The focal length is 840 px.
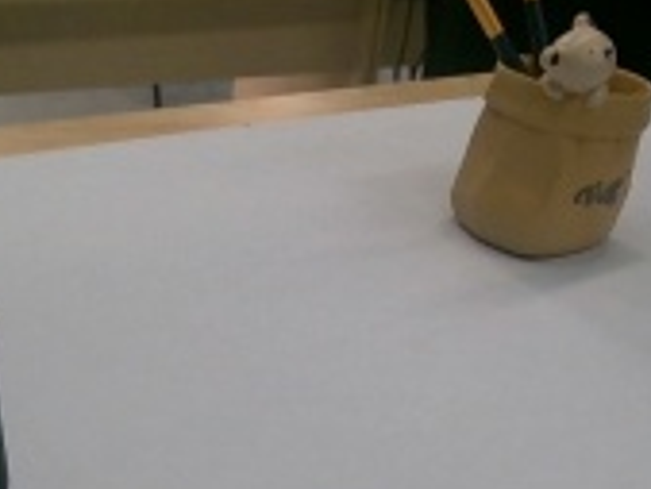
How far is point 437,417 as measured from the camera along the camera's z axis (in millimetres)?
269

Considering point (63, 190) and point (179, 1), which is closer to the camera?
point (63, 190)

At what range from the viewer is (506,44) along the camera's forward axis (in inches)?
15.27

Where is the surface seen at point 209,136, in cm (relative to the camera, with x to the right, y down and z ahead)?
(-6.6, -6.1, 48.8)

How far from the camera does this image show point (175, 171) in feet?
1.421

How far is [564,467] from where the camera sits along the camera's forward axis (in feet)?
0.832

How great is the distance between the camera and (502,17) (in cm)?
155.8

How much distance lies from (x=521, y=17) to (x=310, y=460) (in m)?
1.398

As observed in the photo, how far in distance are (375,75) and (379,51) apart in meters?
0.059

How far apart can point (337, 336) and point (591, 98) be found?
0.498ft

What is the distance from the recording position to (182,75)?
1834mm

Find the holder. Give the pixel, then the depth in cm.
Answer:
(552,167), 37.0 cm

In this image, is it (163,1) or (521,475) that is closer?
(521,475)

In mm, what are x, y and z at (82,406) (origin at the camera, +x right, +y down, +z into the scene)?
(-74, 49, 251)

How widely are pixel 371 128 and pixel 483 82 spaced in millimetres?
246

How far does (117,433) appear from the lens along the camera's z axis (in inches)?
9.53

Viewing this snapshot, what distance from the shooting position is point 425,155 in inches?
19.90

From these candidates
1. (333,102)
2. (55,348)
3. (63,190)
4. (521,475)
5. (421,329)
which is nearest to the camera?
(521,475)
